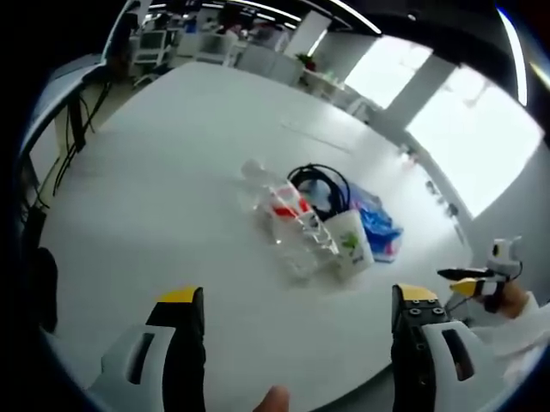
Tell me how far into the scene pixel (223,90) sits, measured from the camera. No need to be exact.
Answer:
In camera coordinates, pixel (223,90) has a depth of 0.47 m.
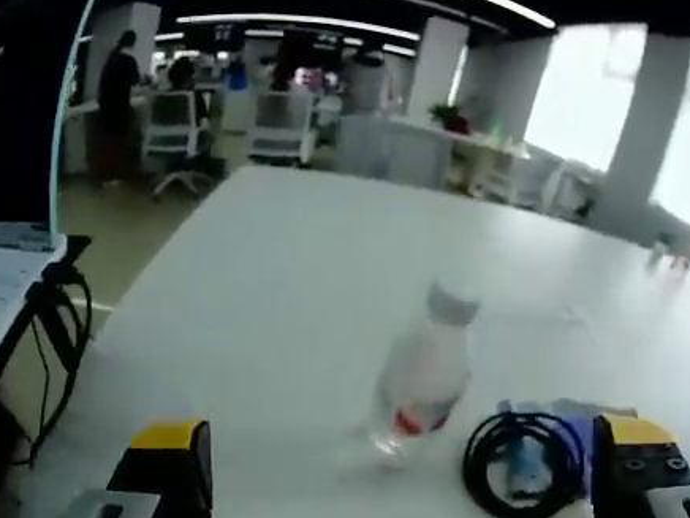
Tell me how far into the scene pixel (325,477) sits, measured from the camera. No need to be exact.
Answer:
In camera coordinates, pixel (325,477) has a depth of 0.24 m.
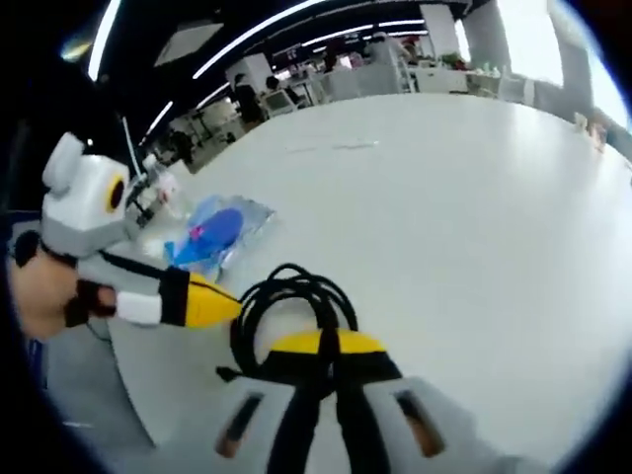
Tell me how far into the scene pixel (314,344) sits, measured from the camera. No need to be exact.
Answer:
In camera coordinates, pixel (314,344) has a depth of 0.09 m.
